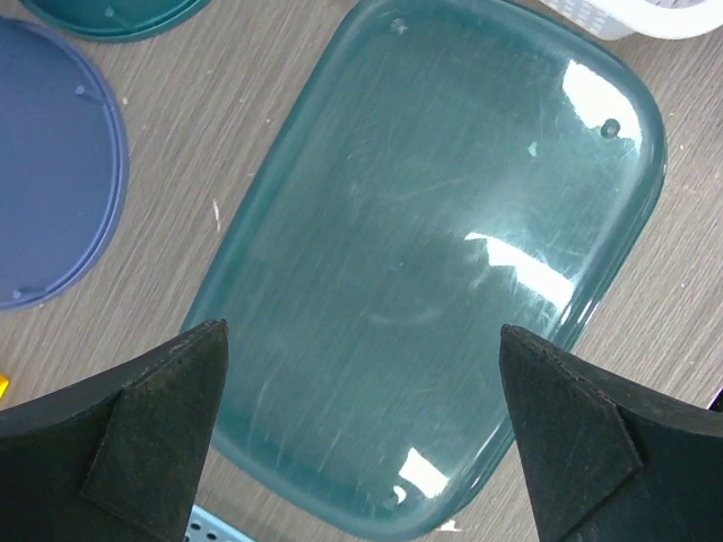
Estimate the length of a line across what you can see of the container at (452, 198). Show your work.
Real size ≈ 20.3 cm
Edge pixels: (260, 170), (570, 345)
Size in the image = √((570 - 260)² + (345 - 170)²) = 356 px
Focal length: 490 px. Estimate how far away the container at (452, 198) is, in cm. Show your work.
Distance from the camera = focal length × real size / size in the image = 490 × 20.3 / 356 = 27.9 cm
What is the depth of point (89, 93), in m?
0.371
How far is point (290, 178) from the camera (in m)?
0.283
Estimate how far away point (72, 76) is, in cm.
36.6
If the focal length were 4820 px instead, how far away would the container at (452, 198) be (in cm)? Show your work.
Distance from the camera = focal length × real size / size in the image = 4820 × 20.3 / 356 = 274.8 cm
